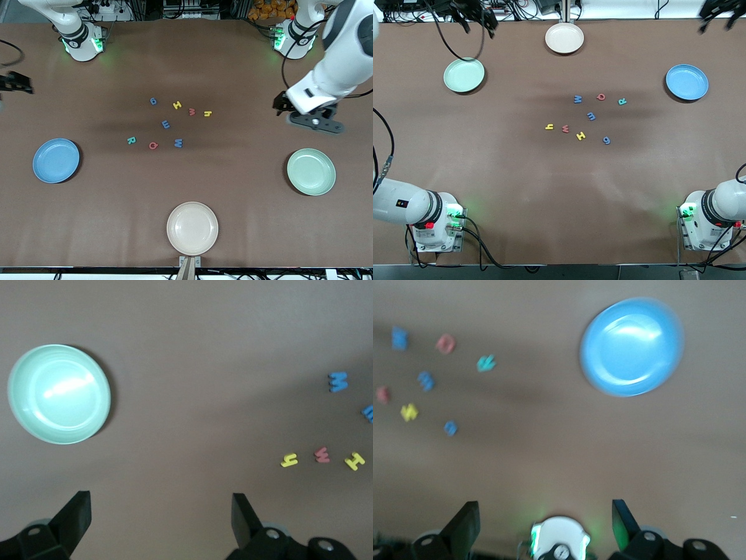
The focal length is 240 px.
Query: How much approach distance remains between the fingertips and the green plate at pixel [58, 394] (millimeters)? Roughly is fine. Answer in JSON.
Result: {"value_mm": 337}
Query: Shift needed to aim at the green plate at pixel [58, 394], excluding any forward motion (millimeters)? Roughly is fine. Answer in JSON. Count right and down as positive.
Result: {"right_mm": -234, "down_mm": -72}
